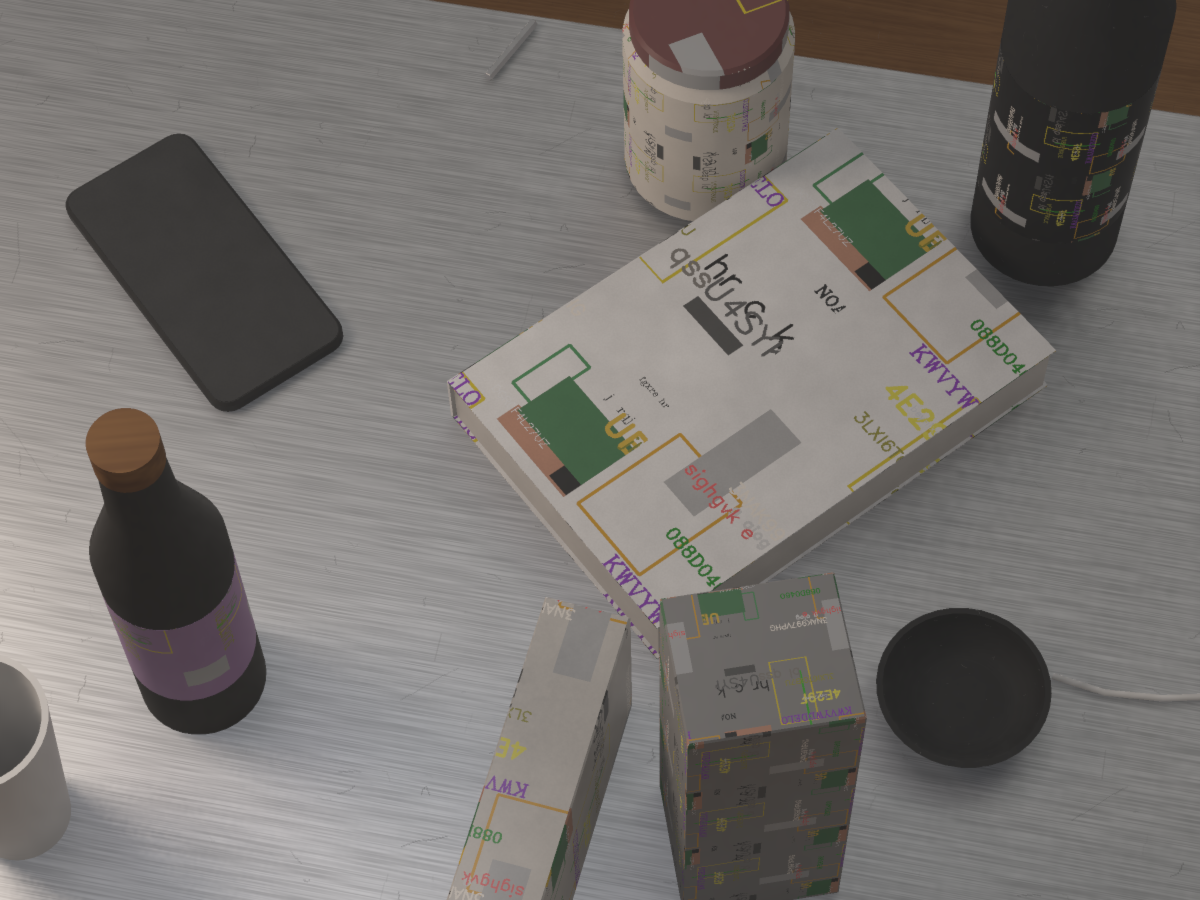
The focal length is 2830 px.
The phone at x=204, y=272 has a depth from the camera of 144 cm.
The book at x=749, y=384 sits 137 cm from the camera.
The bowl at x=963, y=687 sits 133 cm from the camera.
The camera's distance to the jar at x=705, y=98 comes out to 136 cm.
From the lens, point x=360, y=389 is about 142 cm away.
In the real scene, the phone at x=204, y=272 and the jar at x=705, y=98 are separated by 28 cm, point to point.
